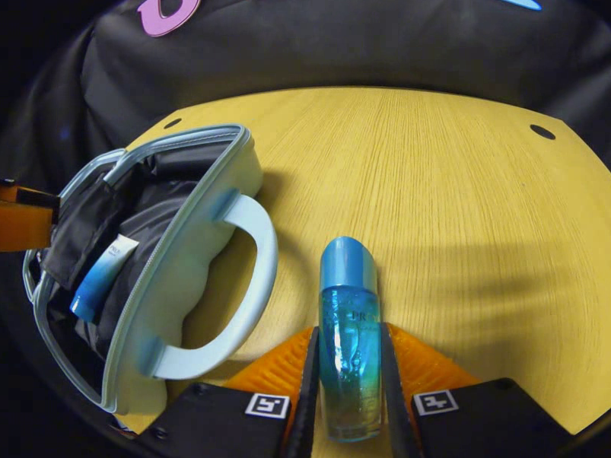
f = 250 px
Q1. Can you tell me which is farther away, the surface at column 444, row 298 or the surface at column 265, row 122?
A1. The surface at column 265, row 122, it's more distant.

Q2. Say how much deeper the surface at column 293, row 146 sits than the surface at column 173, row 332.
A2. Around 16.4 cm deeper.

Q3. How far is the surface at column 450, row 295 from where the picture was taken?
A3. Its depth is about 14.4 cm.

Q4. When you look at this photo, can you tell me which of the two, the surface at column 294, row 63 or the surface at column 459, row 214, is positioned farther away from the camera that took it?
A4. The surface at column 294, row 63, it's more distant.

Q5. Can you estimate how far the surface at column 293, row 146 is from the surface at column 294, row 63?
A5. The distance is about 33.3 cm.

